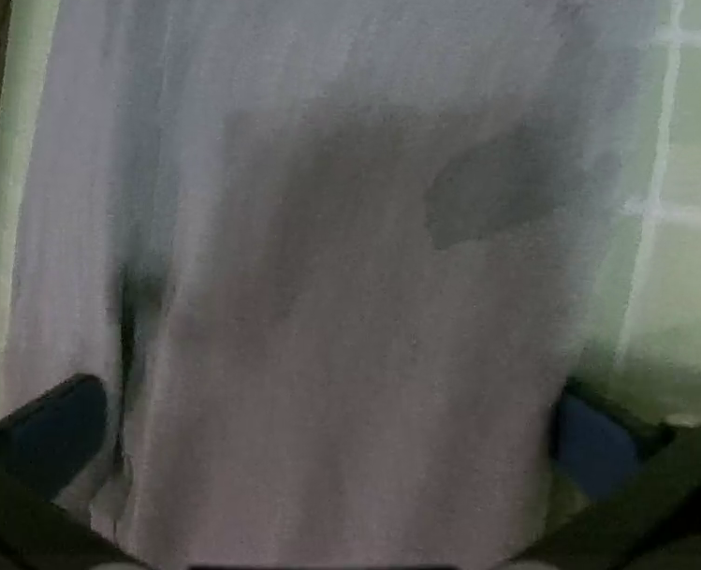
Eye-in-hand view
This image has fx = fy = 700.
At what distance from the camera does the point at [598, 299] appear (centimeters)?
13.2
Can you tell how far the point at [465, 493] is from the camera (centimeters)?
14.1
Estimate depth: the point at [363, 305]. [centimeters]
16.4
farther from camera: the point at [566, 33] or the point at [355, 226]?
point at [355, 226]
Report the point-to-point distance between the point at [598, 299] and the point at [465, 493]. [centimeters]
4.9
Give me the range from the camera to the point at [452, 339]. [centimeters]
14.6
